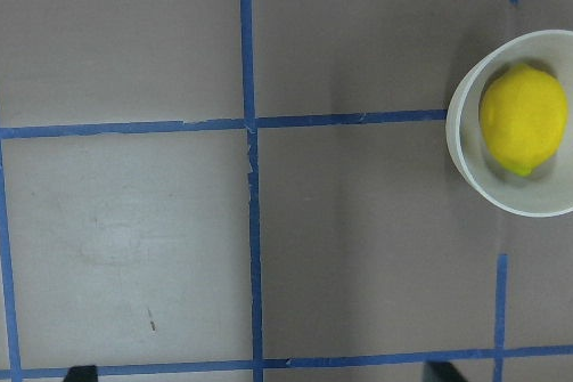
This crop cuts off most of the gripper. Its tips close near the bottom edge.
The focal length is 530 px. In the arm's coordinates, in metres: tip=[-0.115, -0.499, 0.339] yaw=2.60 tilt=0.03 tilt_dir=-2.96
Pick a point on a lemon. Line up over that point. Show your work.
Lemon: pixel (523, 119)
Going straight down, the gripper lands at: (224, 210)
Gap right in the picture ~ 0.248 m
Gap up in the picture ~ 0.081 m
Picture right, in the arm's axes = (cos(yaw), sin(yaw)) = (cos(2.60), sin(2.60)) = (-0.857, 0.516)
Picture up, in the arm's axes = (-sin(yaw), cos(yaw)) = (-0.516, -0.857)
Move = gap right * picture right + gap up * picture up = 0.248 * (-0.857, 0.516) + 0.081 * (-0.516, -0.857) = (-0.254, 0.059) m
Target = tip + move = (-0.115, -0.499) + (-0.254, 0.059) = (-0.369, -0.440) m
Length of the move = sqrt((-0.254)**2 + 0.059**2) = 0.261 m
Lined up before moving (within 0.02 m)? 0.261 >= 0.02, so no
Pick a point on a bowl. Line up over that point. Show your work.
Bowl: pixel (464, 167)
Going straight down, the gripper lands at: (224, 210)
Gap right in the picture ~ 0.196 m
Gap up in the picture ~ 0.042 m
Picture right, in the arm's axes = (cos(yaw), sin(yaw)) = (cos(2.60), sin(2.60)) = (-0.857, 0.516)
Picture up, in the arm's axes = (-sin(yaw), cos(yaw)) = (-0.516, -0.857)
Move = gap right * picture right + gap up * picture up = 0.196 * (-0.857, 0.516) + 0.042 * (-0.516, -0.857) = (-0.190, 0.065) m
Target = tip + move = (-0.115, -0.499) + (-0.190, 0.065) = (-0.305, -0.434) m
Length of the move = sqrt((-0.190)**2 + 0.065**2) = 0.201 m
Lined up before moving (within 0.02 m)? 0.201 >= 0.02, so no
